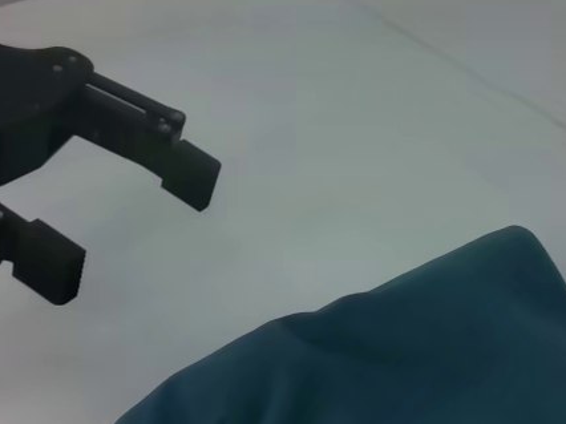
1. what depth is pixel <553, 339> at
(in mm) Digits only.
380
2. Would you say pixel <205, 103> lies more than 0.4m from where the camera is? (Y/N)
Y
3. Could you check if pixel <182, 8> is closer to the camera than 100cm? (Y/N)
Y
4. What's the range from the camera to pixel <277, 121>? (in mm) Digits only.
568
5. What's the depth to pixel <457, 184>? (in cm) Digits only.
49.2
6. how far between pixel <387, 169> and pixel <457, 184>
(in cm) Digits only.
4.6
